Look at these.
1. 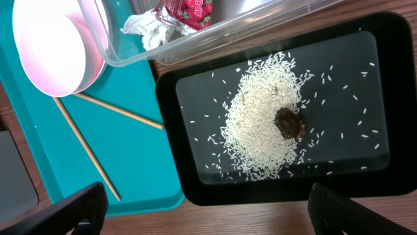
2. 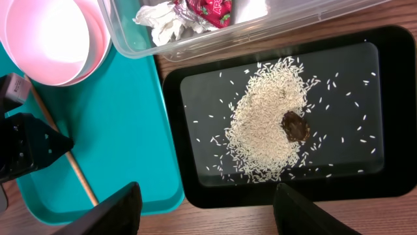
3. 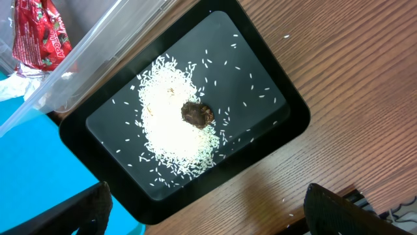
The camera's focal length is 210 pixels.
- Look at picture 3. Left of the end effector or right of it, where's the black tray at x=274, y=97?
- Right.
